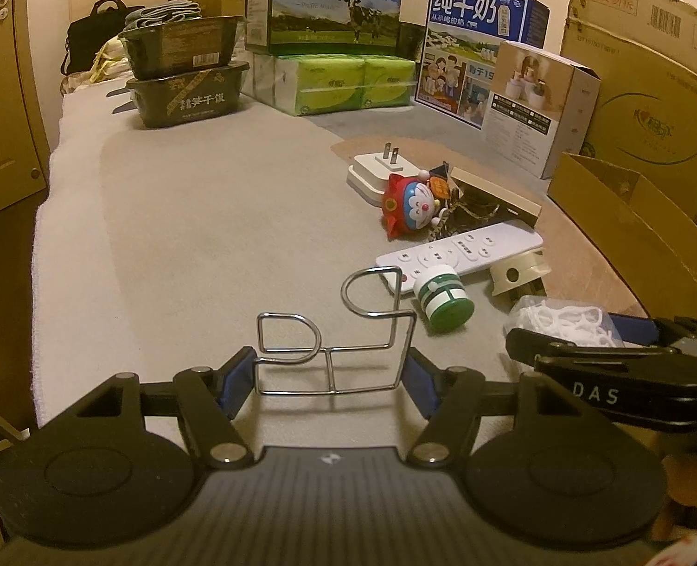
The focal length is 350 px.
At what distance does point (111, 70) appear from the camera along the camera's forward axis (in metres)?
0.728

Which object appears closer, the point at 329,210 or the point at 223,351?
the point at 223,351

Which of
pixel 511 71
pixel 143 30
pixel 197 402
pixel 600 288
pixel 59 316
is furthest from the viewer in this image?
pixel 511 71

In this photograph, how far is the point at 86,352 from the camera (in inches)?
6.65

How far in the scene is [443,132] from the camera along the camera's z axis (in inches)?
20.27

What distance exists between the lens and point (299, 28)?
44.6cm

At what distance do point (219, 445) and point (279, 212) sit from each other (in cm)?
25.4

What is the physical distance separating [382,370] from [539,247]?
0.177m

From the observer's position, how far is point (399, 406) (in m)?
0.176

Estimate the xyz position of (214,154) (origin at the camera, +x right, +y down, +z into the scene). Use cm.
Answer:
(-16.1, -15.4, 37.4)

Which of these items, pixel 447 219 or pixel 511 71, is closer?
pixel 447 219

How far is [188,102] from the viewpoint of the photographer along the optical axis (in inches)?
17.15

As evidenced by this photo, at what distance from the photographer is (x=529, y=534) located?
0.038 m

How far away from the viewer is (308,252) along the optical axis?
0.258 meters

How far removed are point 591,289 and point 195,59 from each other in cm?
58.8

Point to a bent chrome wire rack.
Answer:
[363, 351]

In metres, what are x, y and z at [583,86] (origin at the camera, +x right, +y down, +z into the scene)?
(0.345, -0.276, 0.351)

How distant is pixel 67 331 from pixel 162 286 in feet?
0.262
